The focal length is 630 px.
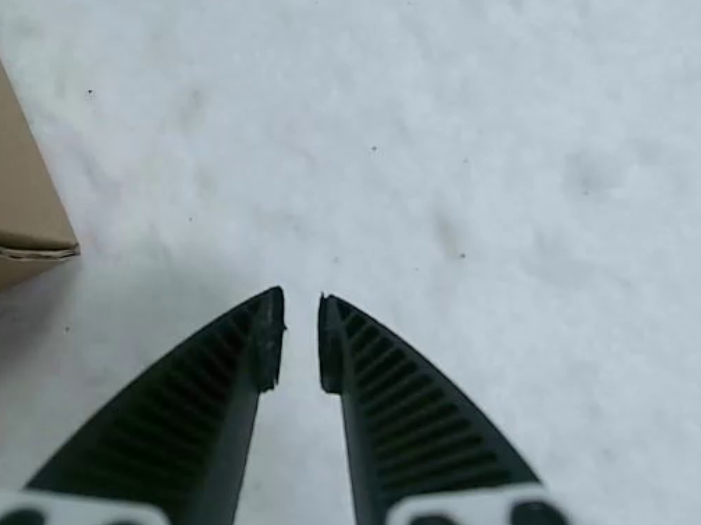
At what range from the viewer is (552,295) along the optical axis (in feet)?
0.536

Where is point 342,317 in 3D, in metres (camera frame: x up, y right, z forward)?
(-0.011, -0.002, 0.127)

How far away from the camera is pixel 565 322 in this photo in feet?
0.535

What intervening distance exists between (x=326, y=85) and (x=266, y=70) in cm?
1.7

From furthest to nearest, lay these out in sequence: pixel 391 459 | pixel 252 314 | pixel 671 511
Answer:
pixel 671 511
pixel 252 314
pixel 391 459

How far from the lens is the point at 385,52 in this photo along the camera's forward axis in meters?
0.167

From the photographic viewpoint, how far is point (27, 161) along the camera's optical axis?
0.154 metres

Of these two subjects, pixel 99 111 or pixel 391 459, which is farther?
pixel 99 111

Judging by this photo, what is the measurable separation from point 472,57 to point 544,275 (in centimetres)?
6.1

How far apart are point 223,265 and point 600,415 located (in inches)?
4.08

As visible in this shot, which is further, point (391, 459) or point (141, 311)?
point (141, 311)

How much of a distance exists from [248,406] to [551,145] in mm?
104

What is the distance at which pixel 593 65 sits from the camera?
0.166 meters

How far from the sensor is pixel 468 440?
93mm

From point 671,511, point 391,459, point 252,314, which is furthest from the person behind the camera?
point 671,511

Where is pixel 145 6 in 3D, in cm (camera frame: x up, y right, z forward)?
(7.0, -5.6, 16.9)

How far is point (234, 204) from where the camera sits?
0.166 meters

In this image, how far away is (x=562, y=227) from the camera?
164 mm

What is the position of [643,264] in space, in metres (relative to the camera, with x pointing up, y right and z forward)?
(0.000, 0.075, 0.163)

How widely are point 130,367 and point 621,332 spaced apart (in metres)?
0.127

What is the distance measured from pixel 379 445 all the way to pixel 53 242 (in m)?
0.099

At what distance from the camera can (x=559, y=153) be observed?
0.541 ft
